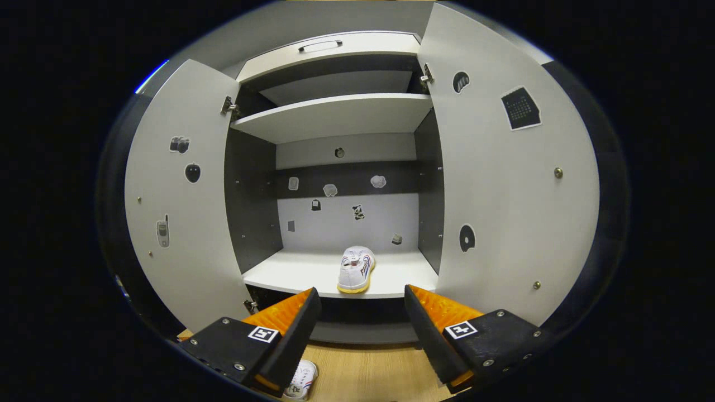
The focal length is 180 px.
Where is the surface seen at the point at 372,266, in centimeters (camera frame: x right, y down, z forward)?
(3.5, 17.9, 43.5)

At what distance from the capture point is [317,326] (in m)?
0.410

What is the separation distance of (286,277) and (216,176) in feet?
1.094

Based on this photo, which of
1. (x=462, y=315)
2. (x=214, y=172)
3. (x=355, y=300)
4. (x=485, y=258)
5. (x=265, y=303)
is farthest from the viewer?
(x=355, y=300)

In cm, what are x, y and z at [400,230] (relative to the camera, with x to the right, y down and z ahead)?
(14.5, 9.9, 59.5)

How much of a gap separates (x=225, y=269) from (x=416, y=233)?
1.938 ft

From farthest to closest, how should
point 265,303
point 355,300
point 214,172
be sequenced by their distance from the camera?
point 355,300, point 265,303, point 214,172

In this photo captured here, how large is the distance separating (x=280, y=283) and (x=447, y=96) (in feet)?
1.838

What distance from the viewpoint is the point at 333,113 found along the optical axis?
0.393m

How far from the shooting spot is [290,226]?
62.6cm

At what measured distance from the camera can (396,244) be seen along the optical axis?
0.600m

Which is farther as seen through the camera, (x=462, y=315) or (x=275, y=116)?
(x=275, y=116)

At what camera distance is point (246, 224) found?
0.434 m

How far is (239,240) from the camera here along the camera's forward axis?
0.389 m

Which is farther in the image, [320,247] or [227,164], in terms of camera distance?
[320,247]

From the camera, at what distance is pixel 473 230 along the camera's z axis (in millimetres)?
194

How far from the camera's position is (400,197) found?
586mm

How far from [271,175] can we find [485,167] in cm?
62.5

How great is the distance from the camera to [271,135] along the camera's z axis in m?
0.492

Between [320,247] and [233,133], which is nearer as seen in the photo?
[233,133]

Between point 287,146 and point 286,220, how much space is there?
321 mm

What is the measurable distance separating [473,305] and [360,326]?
0.388 meters

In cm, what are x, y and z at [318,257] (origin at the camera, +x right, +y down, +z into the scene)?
(-13.2, 19.2, 54.5)
